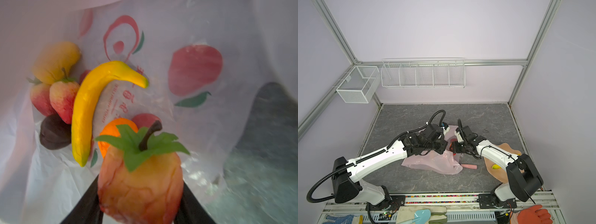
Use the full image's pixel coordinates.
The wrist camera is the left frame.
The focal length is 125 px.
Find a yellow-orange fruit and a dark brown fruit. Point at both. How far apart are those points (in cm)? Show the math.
Yellow-orange fruit: at (55, 60), depth ≈ 20.7 cm
Dark brown fruit: at (53, 133), depth ≈ 21.4 cm
Difference in the image plane ≈ 11.4 cm
Depth difference = 21.4 − 20.7 = 0.7 cm
Distance = √(difference in the image plane² + depth difference²) = √(11.4² + 0.7²) = 11.4 cm
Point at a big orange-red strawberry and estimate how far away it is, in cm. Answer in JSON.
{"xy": [142, 195], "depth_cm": 5.9}
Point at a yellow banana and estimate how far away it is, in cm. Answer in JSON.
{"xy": [87, 108], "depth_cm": 20.2}
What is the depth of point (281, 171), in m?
0.114
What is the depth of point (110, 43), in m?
0.193
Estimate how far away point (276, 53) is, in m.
0.110
